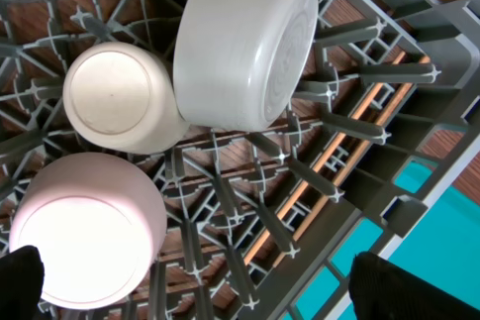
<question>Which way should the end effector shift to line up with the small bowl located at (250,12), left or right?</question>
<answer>right</answer>
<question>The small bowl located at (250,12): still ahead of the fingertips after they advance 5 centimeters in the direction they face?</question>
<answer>Yes</answer>
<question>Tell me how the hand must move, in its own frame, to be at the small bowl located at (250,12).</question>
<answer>Right by 2.7 centimeters, then up by 6.3 centimeters, then forward by 10.3 centimeters</answer>
